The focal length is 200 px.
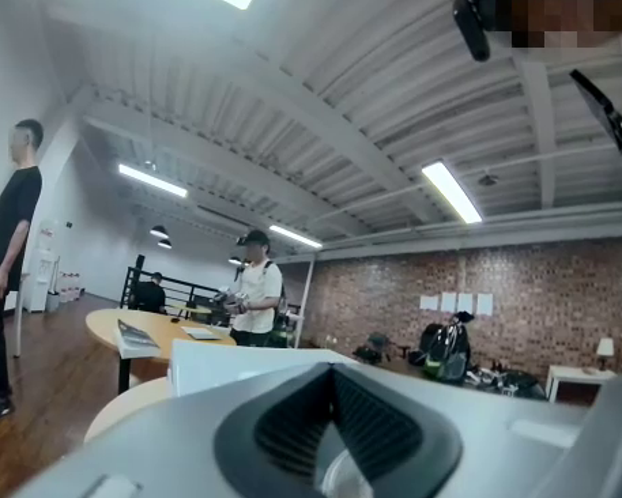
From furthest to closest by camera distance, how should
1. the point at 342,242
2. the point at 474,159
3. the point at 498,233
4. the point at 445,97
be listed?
the point at 342,242, the point at 498,233, the point at 474,159, the point at 445,97

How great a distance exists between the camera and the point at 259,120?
207.2 centimetres

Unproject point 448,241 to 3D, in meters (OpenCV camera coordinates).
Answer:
(2.175, -0.149, 2.868)

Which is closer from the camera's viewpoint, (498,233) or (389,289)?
(498,233)

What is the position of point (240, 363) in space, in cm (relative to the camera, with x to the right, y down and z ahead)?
(-13.1, 20.7, 33.0)

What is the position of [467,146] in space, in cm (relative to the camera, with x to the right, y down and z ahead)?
(158.9, -109.9, 168.5)

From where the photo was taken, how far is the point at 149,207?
4.051 metres

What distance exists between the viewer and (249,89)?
139.6cm

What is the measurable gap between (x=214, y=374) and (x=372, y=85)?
81.27 inches

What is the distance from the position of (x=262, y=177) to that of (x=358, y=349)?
10.065 feet

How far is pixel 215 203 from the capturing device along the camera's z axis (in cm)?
410.3

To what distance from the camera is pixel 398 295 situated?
329.6 centimetres

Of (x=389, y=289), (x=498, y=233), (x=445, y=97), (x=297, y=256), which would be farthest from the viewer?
(x=297, y=256)

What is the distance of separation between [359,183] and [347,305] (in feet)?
8.141

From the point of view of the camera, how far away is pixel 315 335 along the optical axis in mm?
4511

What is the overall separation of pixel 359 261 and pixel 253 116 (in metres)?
3.303

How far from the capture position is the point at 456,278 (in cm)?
261.4

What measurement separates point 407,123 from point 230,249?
14.531ft

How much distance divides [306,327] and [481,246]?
4.063m

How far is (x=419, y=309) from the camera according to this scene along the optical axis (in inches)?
114.17

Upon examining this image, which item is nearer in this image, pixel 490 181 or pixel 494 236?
pixel 490 181

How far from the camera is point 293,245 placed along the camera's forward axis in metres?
5.128
